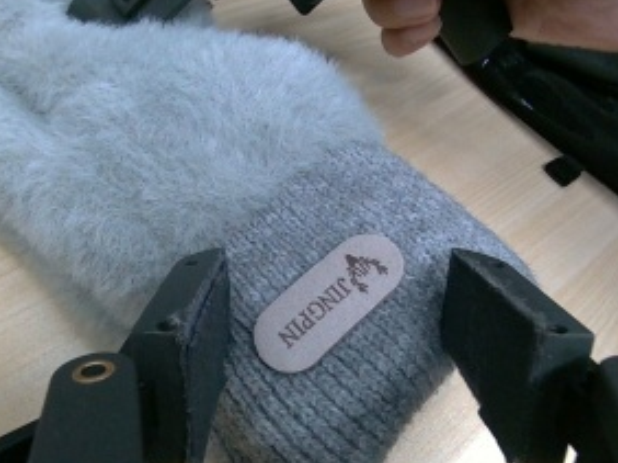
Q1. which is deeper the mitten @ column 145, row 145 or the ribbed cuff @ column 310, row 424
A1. mitten

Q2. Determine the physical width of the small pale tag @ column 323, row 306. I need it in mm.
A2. 16

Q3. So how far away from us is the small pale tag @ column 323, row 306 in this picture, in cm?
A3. 10.1

